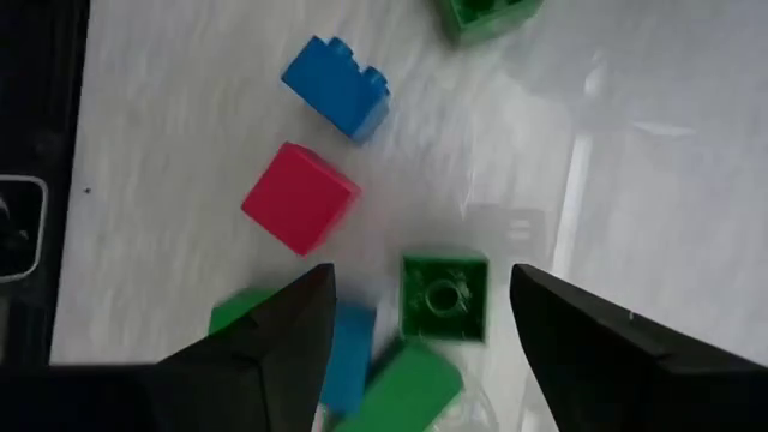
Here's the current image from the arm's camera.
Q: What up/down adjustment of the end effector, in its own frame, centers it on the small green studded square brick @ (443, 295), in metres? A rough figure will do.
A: Down by 0.02 m.
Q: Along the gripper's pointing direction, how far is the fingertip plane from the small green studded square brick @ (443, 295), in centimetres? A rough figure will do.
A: 3 cm.
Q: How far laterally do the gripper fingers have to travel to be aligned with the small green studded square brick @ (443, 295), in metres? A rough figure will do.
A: Right by 0.01 m.
